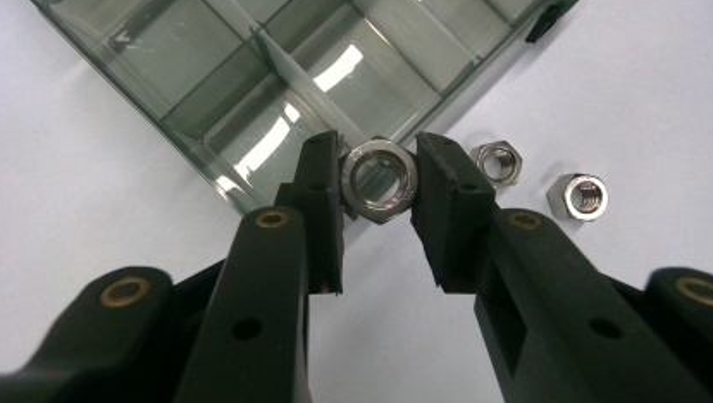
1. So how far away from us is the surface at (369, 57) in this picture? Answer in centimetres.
17.4 cm or so.
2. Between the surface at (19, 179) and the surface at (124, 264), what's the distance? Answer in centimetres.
It's about 5.9 cm.
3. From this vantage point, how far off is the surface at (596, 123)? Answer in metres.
That's 0.180 m.
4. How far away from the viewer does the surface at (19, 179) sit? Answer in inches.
The depth is 6.4 in.
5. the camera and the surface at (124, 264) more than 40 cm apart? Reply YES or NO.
NO
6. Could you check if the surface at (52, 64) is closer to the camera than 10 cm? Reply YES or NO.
NO
